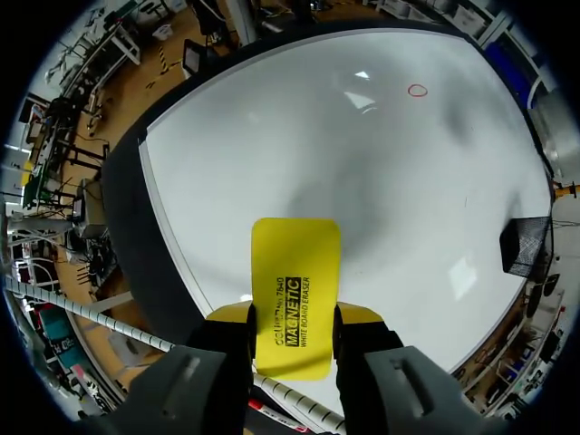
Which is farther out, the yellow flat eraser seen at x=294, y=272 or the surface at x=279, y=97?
surface at x=279, y=97

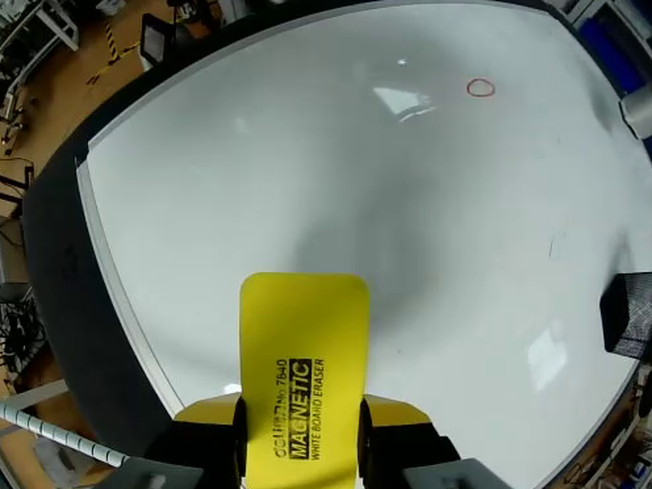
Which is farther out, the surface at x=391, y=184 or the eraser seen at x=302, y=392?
surface at x=391, y=184

